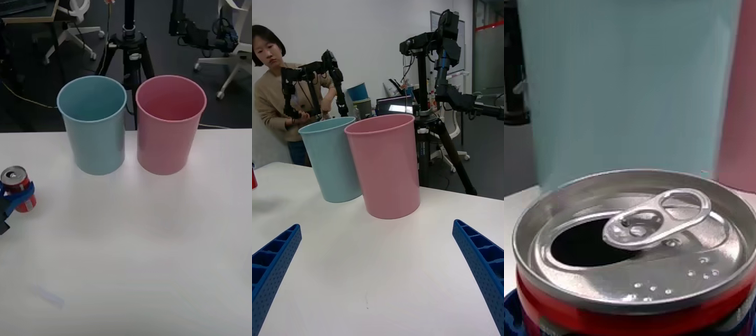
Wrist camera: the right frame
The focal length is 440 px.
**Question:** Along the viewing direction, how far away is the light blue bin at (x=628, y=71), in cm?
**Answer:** About 25.6 centimetres

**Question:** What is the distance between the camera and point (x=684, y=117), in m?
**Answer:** About 0.285 metres

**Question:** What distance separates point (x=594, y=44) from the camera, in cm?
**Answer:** About 24.7 centimetres

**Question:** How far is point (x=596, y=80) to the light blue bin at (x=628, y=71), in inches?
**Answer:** About 0.8 inches

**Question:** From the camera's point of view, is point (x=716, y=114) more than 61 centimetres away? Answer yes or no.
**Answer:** No

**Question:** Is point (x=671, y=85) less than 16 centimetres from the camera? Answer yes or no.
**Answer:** No

